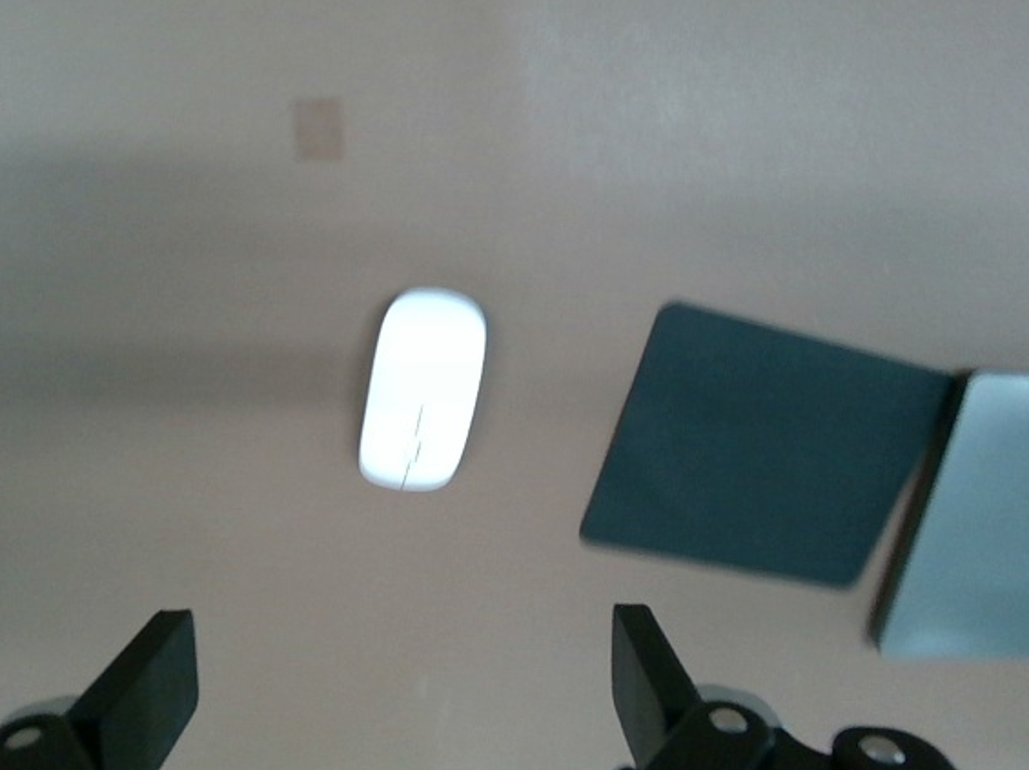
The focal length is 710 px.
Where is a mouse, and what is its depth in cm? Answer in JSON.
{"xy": [423, 388], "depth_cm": 38.6}
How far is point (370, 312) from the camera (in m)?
0.384
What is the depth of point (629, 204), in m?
0.381
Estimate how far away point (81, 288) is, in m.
0.361
